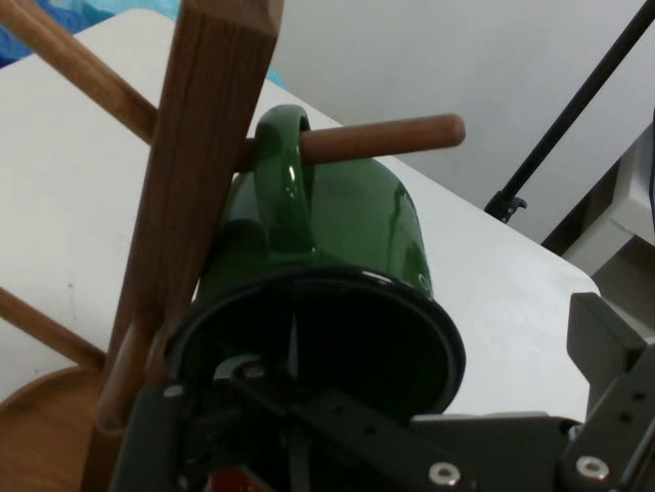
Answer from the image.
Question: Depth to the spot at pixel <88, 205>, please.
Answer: Looks like 48.0 cm.

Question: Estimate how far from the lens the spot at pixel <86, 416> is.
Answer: Looks like 34.6 cm.

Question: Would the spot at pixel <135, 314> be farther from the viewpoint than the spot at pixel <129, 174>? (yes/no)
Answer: no

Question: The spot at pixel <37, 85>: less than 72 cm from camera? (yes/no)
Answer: yes

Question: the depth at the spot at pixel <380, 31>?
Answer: The spot at pixel <380, 31> sits about 110.5 cm away.

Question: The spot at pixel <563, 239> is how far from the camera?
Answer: Somewhere near 142.0 cm.

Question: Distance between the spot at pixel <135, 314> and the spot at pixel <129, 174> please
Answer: They're about 33.4 cm apart.

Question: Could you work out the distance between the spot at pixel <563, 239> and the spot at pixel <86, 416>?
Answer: Close to 127.0 cm.

